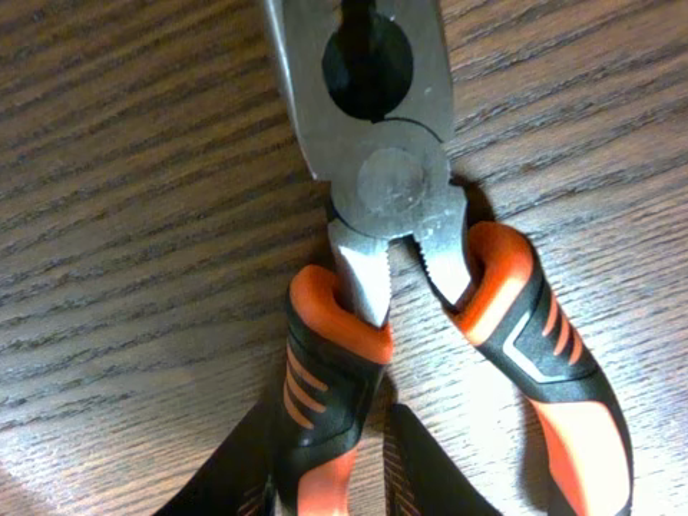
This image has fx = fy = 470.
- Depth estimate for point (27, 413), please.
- Roughly 8.9 centimetres.
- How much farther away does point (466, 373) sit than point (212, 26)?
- 3.2 centimetres, approximately.
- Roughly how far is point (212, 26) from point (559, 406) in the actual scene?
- 7.9 centimetres
